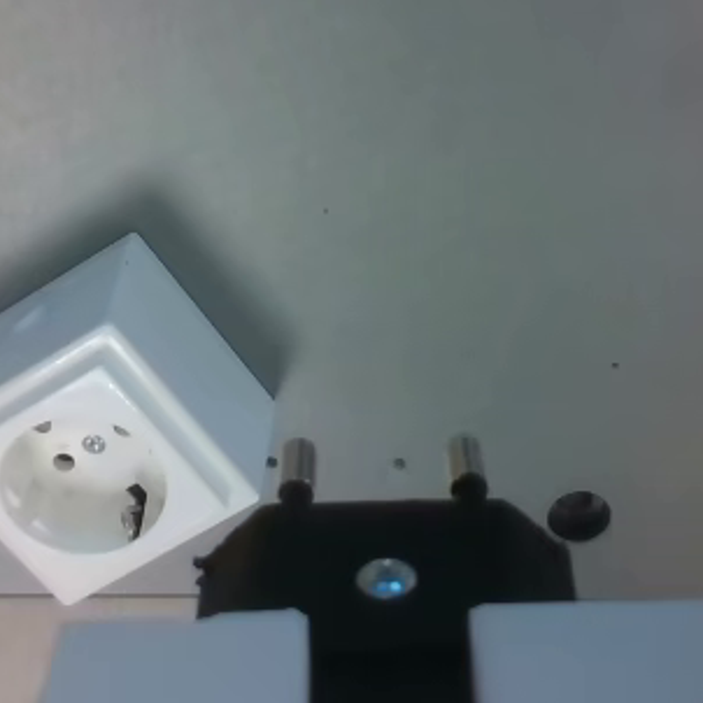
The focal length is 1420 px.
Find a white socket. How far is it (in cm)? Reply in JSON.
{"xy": [96, 417], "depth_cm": 33.0}
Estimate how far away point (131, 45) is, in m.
0.337
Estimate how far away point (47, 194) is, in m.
0.355
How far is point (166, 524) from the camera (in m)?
0.343
